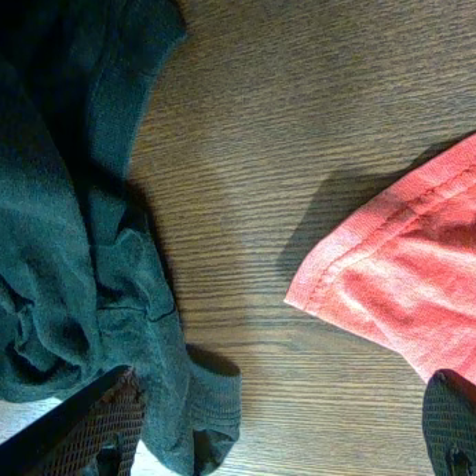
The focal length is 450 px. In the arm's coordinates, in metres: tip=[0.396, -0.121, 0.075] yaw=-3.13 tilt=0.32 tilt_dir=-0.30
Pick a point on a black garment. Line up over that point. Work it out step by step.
Black garment: at (3, 255)
Going straight down, the gripper lands at: (345, 261)
Error right in the picture ≈ -0.123 m
Error up in the picture ≈ -0.001 m
Picture right, in the arm's axes = (cos(yaw), sin(yaw)) = (cos(-3.13), sin(-3.13)) = (-1.000, -0.012)
Picture up, in the arm's axes = (-sin(yaw), cos(yaw)) = (0.012, -1.000)
Move = error right * picture right + error up * picture up = -0.123 * (-1.000, -0.012) + (-0.001) * (0.012, -1.000) = (0.123, 0.002) m
Target = tip + move = (0.396, -0.121) + (0.123, 0.002) = (0.519, -0.119) m
Length of the move = sqrt(0.123^2 + 0.002^2) = 0.123 m
Already lined up (within 0.02 m)? 0.123 >= 0.02, so no
